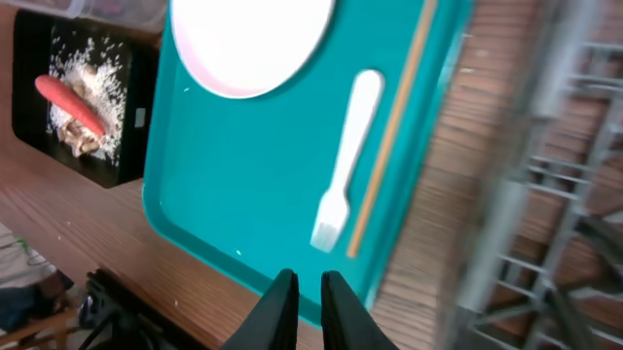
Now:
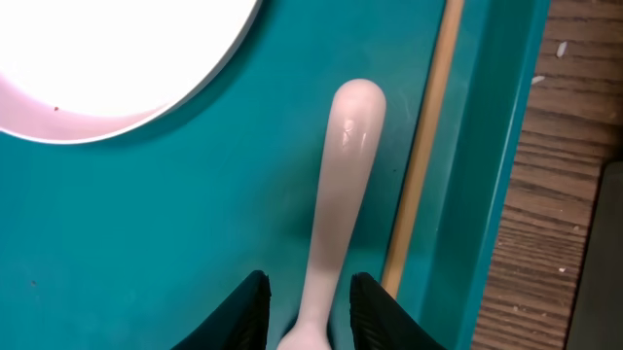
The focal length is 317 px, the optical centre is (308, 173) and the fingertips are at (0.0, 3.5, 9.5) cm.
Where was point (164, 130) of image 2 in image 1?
[279, 92]
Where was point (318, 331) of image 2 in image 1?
[342, 191]
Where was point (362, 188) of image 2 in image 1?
[366, 125]
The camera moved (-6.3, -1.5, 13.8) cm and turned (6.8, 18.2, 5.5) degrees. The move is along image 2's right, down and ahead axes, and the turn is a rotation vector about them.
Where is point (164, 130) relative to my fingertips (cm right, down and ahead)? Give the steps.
Match in image 1: (279, 92)
Lens distortion: small
Without the rotation = (279, 92) rotated by (-6.8, -18.2, -5.5) degrees = (166, 134)
Parallax in y = 134 - 130 = 4 px, too small to triangulate
Depth by eye ≈ 15.0 cm
Right of the camera = (x - centre x) · depth / focal length = (164 - 308) · 15.0 / 317 = -6.8 cm
Down from the camera = (y - centre y) · depth / focal length = (130 - 173) · 15.0 / 317 = -2.0 cm
From the fingertips = (right, down, depth) - fingertips = (-6.8, -2.0, 15.0) - (0.0, 3.5, 9.5) = (-6.8, -5.5, 5.5) cm
Is that point where the fingertips would close? no
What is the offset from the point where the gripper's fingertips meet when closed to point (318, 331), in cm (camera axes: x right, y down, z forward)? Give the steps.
Match in image 1: (342, 191)
Lens distortion: small
Without the rotation = (342, 191) rotated by (-6.8, -18.2, -5.5) degrees = (243, 232)
Parallax in y = 232 - 331 = -99 px
Pixels from centre = 232 - 173 = 59 px
Depth = (focal length · move down - pixels from centre · move ahead) / parallax = (317 · (-1.5) - 59 · 13.8) / (-99) = (-475.5 - 814.2) / (-99) = -1289.7 / (-99) = 13.0 cm
Right of the camera = (x - centre x) · depth / focal length = (318 - 308) · 13.0 / 317 = 0.4 cm
Down from the camera = (y - centre y) · depth / focal length = (331 - 173) · 13.0 / 317 = 6.5 cm
From the fingertips = (right, down, depth) - fingertips = (0.4, 6.5, 13.0) - (0.0, 3.5, 9.5) = (0.4, 3.0, 3.5) cm
Is that point where the fingertips would close? no
